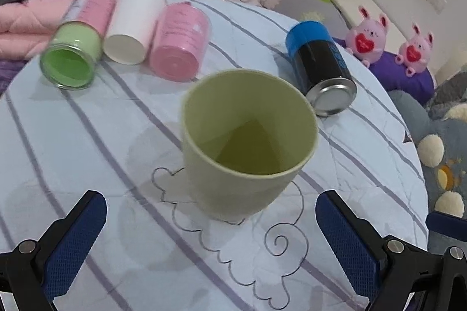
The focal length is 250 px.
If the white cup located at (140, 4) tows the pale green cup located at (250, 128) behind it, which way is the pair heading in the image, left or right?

left

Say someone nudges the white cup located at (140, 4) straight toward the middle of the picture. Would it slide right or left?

right

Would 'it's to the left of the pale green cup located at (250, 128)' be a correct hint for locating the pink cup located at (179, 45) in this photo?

yes

